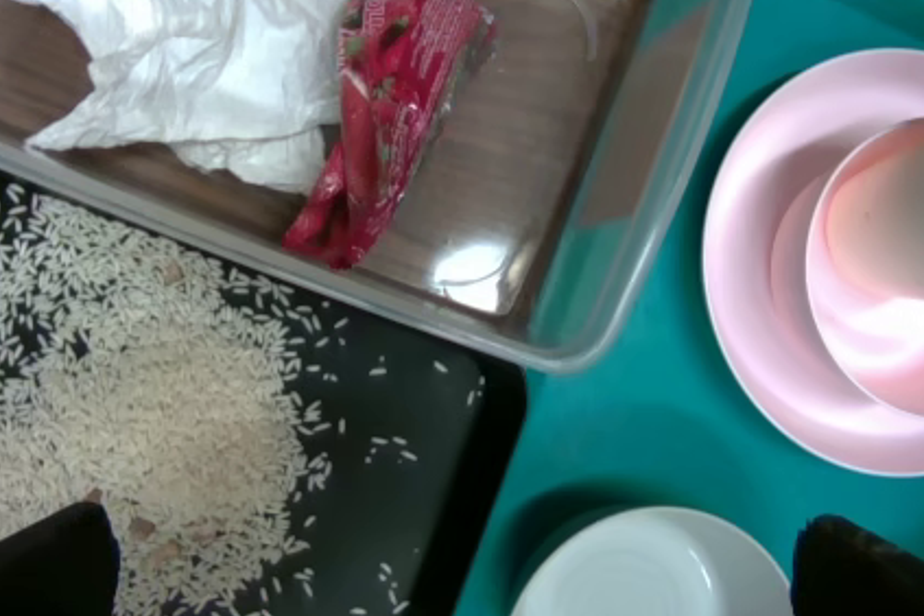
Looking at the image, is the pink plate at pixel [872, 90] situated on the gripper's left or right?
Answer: Confirmed: right.
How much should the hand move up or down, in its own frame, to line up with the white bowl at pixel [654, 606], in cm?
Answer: Go 19 cm down.
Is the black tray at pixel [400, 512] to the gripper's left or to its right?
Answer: Looks like left.
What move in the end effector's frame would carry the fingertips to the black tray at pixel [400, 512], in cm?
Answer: It's 2 cm left, 14 cm down and 16 cm forward in the gripper's frame.
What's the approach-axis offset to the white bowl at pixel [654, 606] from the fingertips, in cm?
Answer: About 15 cm along the axis.
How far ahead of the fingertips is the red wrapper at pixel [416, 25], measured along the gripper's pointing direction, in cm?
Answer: Approximately 21 cm.
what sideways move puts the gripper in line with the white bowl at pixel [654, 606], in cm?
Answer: About 9 cm right, I think.
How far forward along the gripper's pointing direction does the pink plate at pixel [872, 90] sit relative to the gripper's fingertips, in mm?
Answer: 260 mm.
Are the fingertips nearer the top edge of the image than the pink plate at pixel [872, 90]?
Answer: No.
